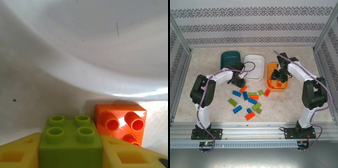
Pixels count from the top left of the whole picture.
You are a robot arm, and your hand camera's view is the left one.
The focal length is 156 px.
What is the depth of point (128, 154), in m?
0.071
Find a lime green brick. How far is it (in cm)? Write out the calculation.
Location: (69, 153)
Opposite edges: (39, 146), (102, 146)
Span in pixels = 102 - 39 = 63 px
True span: about 3.0 cm
Distance from the camera = focal length * true span / span in pixels = 156 * 3.0 / 63 = 7.4 cm
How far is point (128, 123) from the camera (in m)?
0.095
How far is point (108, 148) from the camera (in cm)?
7.3
